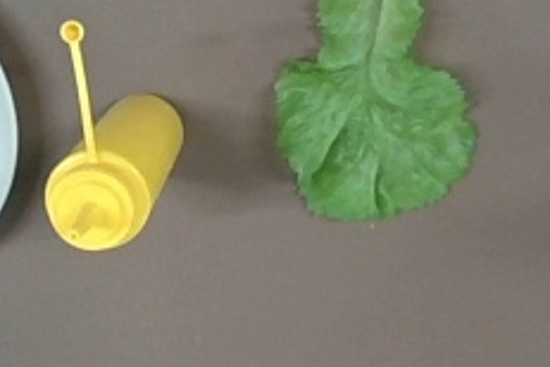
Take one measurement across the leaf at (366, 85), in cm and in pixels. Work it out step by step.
Real size ≈ 8.8 cm
Edges: (279, 112), (427, 67)
Size in pixels = sqrt((427 - 279)^2 + (112 - 67)^2) = 155 px
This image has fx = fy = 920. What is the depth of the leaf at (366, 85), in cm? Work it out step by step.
Depth = focal length * real size / size in pixels = 920 * 8.8 / 155 = 52.2 cm
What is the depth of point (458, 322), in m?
0.588
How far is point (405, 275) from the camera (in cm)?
58.0
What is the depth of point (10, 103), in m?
0.525
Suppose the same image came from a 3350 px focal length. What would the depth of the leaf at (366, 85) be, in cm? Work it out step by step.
Depth = focal length * real size / size in pixels = 3350 * 8.8 / 155 = 190.2 cm
